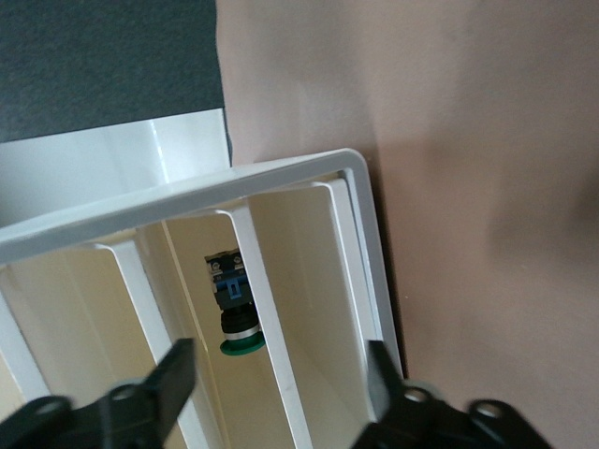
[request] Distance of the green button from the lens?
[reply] About 27.8cm
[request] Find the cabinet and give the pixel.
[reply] This photo doesn't show any cabinet.
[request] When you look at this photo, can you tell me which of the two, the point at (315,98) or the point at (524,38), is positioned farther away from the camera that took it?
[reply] The point at (315,98)
